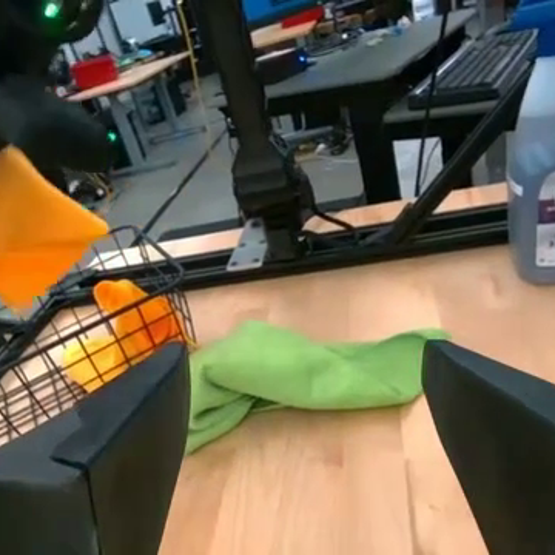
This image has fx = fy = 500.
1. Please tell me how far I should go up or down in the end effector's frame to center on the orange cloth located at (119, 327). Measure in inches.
You'd move 5.7 in down.
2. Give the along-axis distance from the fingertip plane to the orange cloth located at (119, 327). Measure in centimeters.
33.2 cm forward.
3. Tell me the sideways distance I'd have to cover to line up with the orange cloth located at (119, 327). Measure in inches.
Around 5.6 in to the left.
